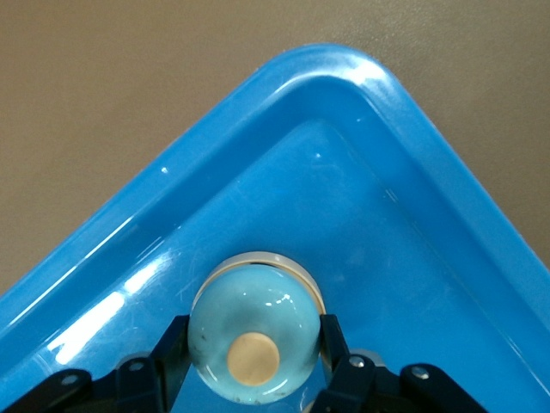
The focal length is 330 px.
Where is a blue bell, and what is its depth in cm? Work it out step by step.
Location: (251, 342)
Edge pixels: (191, 319), (318, 336)
Span in pixels = √((318 - 191)² + (336 - 319)²) = 128 px
Actual span ≈ 5.3 cm
Distance = focal length × actual span / span in pixels = 330 × 5.3 / 128 = 13.7 cm
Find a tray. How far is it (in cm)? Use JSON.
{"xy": [404, 113], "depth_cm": 12.8}
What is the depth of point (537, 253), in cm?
16.1
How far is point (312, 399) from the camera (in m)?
0.171
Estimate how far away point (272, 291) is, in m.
0.135
